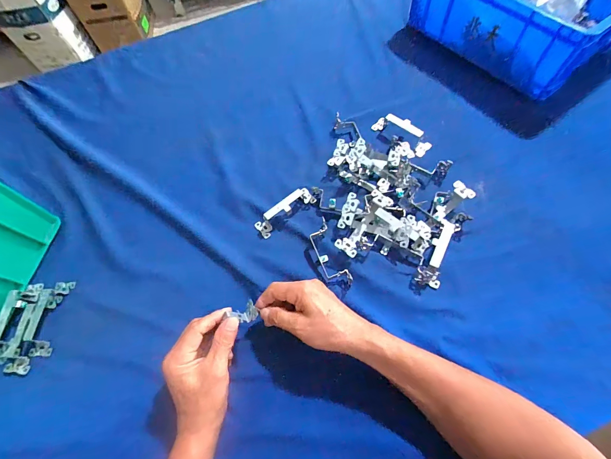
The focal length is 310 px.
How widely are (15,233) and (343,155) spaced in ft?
1.666

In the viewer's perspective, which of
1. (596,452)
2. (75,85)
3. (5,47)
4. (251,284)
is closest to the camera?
(596,452)

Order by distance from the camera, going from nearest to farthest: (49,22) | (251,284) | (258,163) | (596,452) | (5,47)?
(596,452), (251,284), (258,163), (49,22), (5,47)

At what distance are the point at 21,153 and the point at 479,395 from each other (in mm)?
865

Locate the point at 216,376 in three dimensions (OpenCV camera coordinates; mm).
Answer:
(-99, 162, 337)

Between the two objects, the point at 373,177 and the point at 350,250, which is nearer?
the point at 350,250

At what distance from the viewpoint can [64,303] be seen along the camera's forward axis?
459 mm

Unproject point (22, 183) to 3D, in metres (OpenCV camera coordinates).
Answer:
(-0.521, -0.085, 0.564)

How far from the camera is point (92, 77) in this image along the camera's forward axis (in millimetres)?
703

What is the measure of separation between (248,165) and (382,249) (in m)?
0.278

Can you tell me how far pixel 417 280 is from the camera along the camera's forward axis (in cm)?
43.1

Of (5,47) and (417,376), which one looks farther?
(5,47)

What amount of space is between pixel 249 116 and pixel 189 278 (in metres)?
0.335

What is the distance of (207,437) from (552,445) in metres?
0.337

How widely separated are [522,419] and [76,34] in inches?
90.01

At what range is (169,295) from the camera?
0.460 meters

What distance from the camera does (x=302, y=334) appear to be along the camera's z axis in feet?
1.146

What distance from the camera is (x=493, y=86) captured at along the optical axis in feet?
1.871

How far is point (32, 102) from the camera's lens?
0.666 metres

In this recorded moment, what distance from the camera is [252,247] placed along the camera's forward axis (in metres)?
0.478

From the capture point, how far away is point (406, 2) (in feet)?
2.026

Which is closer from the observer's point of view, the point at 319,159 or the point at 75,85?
the point at 319,159

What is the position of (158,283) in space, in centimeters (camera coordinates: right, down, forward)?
(-22.7, 8.3, 47.1)
